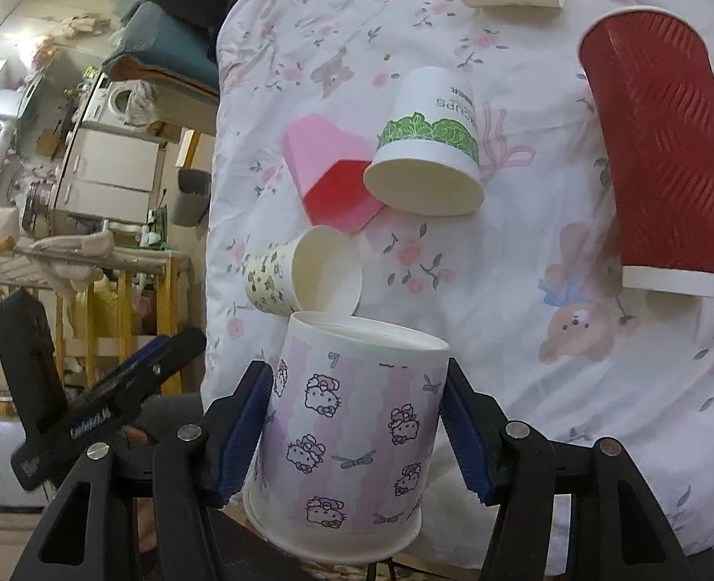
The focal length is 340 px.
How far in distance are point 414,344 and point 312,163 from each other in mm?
161

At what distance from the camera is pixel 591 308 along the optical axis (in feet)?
0.480

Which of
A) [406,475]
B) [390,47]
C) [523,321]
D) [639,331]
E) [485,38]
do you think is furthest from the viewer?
[390,47]

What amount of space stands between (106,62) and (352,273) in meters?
0.556

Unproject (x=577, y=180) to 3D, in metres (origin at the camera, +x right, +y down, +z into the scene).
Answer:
(0.129, -0.063, 0.156)

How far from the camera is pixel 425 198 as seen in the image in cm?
19.7

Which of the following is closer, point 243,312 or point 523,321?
point 523,321

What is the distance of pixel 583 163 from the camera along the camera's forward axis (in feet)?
0.503

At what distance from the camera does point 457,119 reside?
16.3 centimetres

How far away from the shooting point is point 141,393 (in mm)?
140

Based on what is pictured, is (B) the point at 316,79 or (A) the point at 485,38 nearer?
(A) the point at 485,38

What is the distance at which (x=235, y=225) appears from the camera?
0.352m

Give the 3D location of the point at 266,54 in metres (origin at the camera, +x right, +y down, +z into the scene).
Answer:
(-0.127, -0.332, 0.373)

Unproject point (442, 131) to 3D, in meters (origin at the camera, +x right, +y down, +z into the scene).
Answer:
(0.045, -0.084, 0.159)

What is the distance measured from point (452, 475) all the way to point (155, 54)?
0.675 m

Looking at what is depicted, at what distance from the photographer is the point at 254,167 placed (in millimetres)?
347

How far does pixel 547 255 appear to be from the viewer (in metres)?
0.166

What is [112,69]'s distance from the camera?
1.145 ft

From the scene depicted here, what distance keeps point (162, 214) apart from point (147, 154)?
0.662m

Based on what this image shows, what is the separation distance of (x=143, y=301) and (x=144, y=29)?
179.4 cm

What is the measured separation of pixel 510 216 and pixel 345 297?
129 mm

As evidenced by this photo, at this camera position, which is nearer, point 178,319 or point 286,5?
point 286,5

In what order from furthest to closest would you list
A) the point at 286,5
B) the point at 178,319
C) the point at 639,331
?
the point at 178,319 > the point at 286,5 > the point at 639,331
